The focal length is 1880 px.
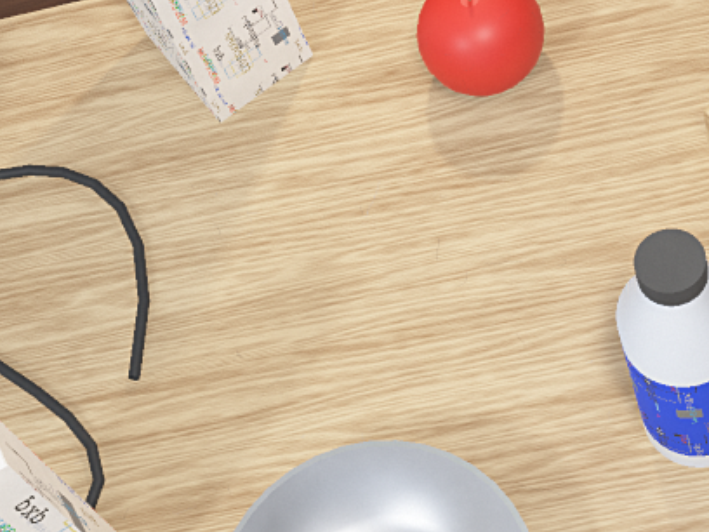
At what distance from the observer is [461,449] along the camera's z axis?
0.945m

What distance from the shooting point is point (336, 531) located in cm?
93.1

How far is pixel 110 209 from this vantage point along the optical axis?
3.480 feet

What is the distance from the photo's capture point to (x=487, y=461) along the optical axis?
0.939 meters

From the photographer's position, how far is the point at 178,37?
3.268ft

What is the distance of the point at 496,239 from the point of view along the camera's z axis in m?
0.994

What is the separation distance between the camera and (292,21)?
3.422ft

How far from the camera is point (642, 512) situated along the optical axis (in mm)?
908
